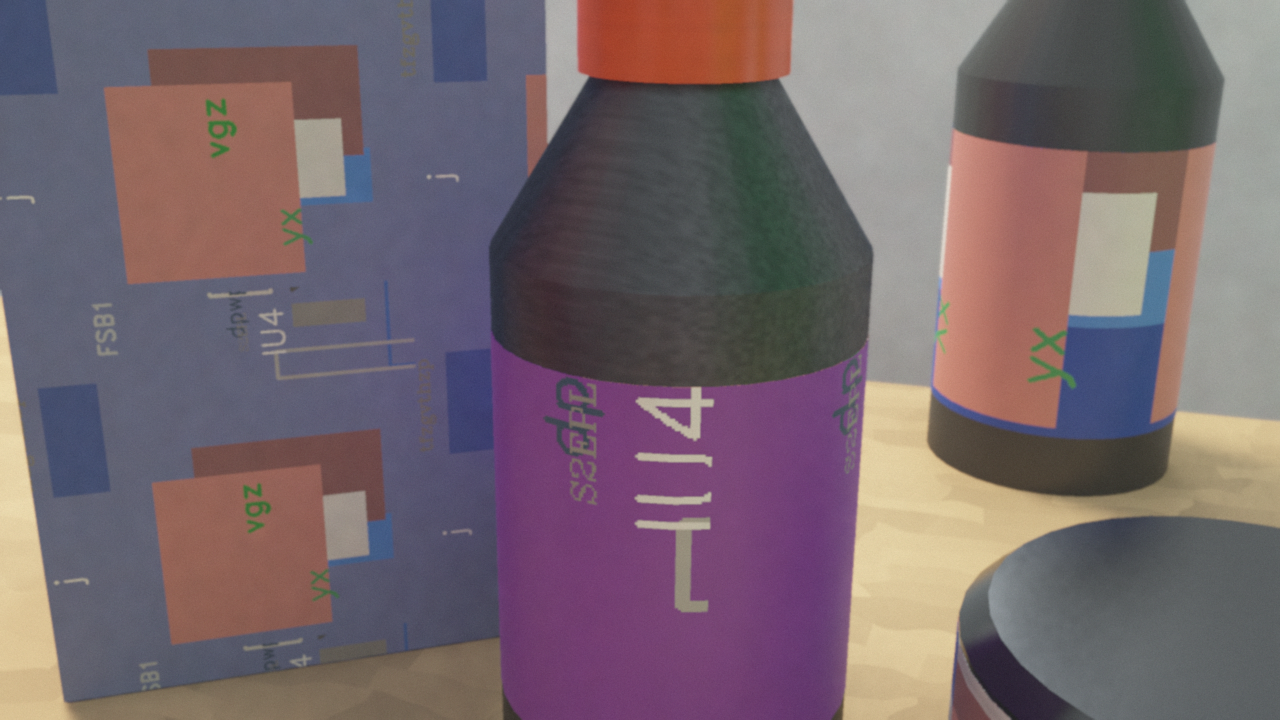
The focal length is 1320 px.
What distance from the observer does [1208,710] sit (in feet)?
0.56

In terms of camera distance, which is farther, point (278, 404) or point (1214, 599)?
point (278, 404)

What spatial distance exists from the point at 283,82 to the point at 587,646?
3.95 inches

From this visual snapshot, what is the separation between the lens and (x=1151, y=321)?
12.01 inches

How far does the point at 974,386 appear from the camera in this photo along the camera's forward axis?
0.32m

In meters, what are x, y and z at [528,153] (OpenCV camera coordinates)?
(-0.019, -0.035, 0.225)

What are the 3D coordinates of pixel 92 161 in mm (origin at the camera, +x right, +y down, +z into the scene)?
(-85, -31, 205)

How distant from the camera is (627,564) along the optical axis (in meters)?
0.18

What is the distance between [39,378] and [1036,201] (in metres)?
0.21

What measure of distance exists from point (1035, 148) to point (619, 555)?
16.5 cm

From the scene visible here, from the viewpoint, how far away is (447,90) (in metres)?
0.22

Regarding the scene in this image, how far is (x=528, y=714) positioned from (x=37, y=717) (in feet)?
0.30

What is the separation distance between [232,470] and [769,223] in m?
0.11

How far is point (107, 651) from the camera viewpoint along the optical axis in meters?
0.23

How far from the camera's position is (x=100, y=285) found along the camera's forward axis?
0.21 m

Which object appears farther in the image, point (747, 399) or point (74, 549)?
point (74, 549)

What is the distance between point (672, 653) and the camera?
18.4cm

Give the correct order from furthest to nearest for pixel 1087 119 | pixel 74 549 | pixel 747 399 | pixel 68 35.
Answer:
pixel 1087 119 → pixel 74 549 → pixel 68 35 → pixel 747 399

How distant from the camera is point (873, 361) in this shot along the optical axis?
2.489 feet

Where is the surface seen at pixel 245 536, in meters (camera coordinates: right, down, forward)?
(-0.069, 0.031, 0.231)

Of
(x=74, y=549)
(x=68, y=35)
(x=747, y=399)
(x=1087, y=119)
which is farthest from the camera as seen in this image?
(x=1087, y=119)

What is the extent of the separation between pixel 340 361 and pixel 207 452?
0.03 meters
